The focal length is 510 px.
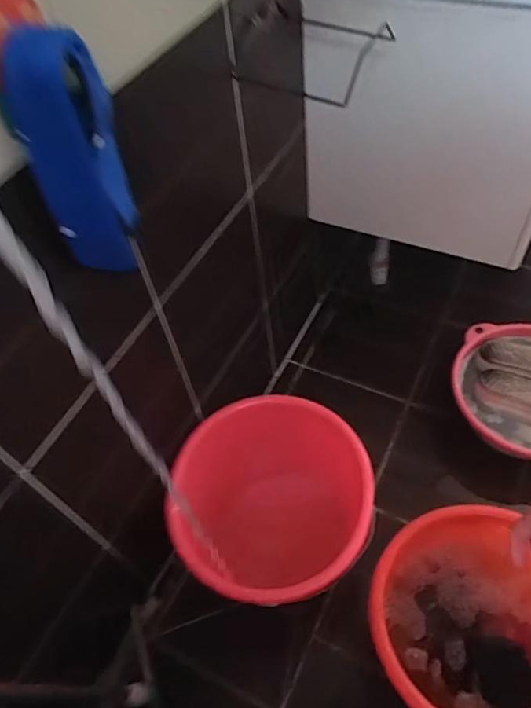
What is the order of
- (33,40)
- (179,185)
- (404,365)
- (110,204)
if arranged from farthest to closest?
(404,365) → (179,185) → (110,204) → (33,40)

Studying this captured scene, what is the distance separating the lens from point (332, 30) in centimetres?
83.9

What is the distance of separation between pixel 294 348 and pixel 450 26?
874 mm

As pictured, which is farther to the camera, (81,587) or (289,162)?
(289,162)

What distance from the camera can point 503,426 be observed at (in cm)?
112.3

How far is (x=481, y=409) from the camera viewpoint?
3.763 ft

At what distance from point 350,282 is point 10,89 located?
1171 millimetres

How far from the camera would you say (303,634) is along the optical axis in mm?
1084

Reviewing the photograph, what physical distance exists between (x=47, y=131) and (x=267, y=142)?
1.748ft

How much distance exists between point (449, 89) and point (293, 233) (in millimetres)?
502

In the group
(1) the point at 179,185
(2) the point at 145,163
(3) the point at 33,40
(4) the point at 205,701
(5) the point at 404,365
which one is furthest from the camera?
(5) the point at 404,365

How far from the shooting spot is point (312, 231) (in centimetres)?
132.3

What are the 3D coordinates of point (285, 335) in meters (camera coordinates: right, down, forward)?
(0.060, -0.055, 1.513)

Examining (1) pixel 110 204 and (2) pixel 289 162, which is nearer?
(1) pixel 110 204

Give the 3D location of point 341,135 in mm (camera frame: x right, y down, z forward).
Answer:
(145, -416, 984)

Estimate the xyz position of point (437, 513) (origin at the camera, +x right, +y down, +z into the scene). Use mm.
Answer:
(294, 272, 852)

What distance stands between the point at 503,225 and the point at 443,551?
0.663 meters

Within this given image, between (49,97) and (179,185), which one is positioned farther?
(179,185)

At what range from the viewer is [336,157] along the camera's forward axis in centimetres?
103.1

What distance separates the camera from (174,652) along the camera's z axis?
3.300 ft

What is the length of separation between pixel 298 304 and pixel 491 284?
0.621m

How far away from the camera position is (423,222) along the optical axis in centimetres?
109.5

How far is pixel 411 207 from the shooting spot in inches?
42.59
